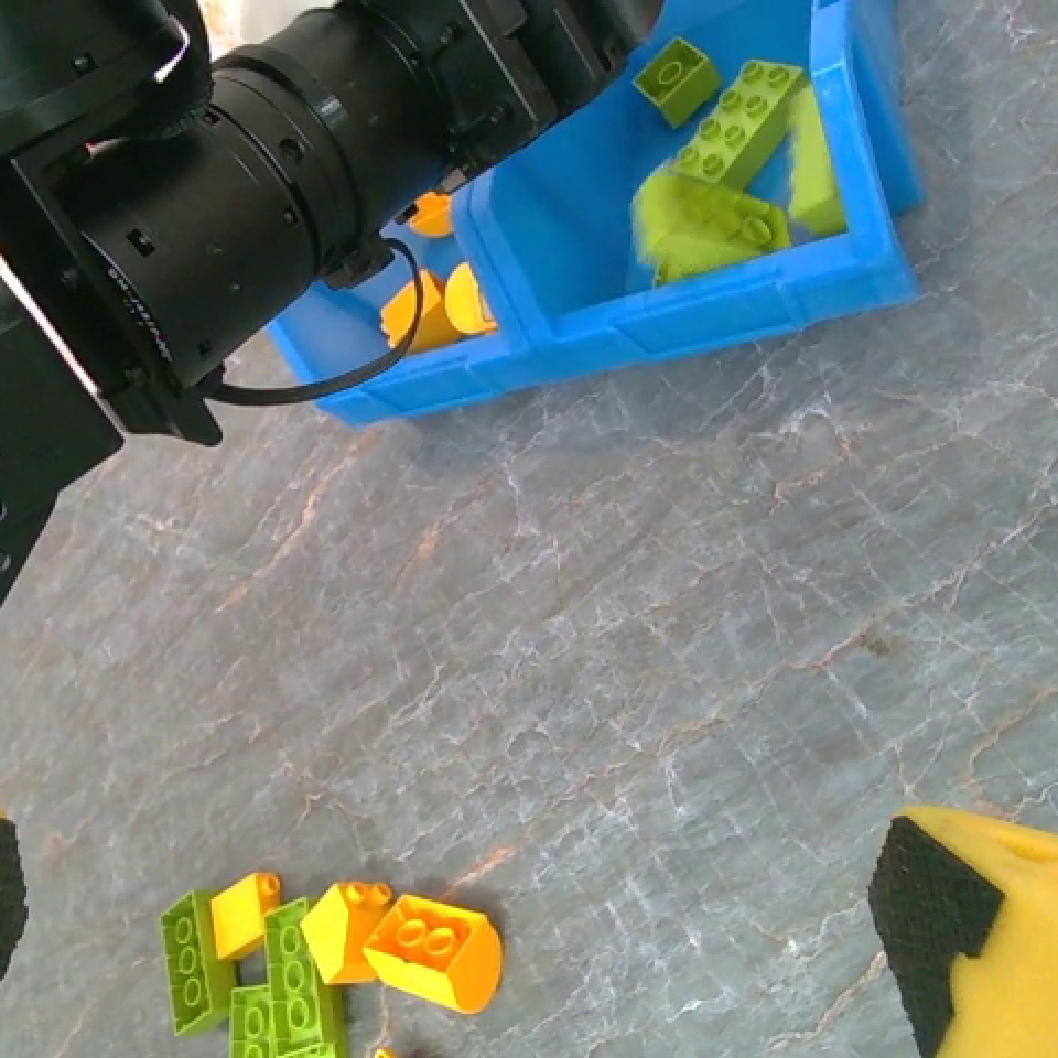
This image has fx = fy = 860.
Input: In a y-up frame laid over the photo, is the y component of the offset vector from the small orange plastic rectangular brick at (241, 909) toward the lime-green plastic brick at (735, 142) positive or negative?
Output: positive
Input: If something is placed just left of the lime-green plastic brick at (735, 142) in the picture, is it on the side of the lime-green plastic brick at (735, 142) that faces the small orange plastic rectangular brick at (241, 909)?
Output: yes
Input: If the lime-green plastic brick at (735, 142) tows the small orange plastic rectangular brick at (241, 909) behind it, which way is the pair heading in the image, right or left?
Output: right
